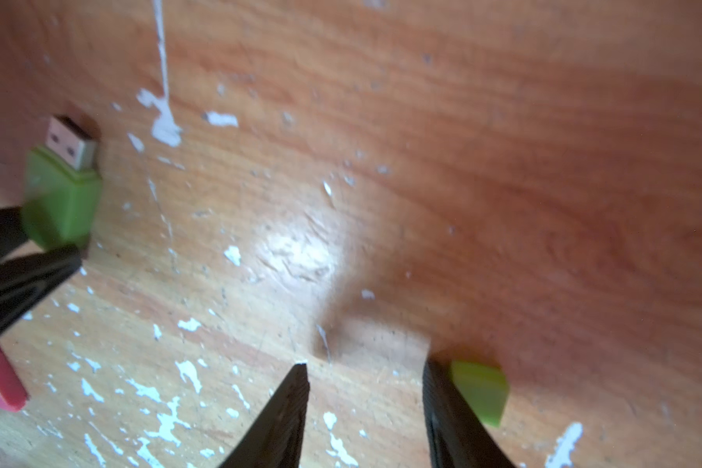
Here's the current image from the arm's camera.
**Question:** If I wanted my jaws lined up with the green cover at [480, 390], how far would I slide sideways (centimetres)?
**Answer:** 3.7 cm right

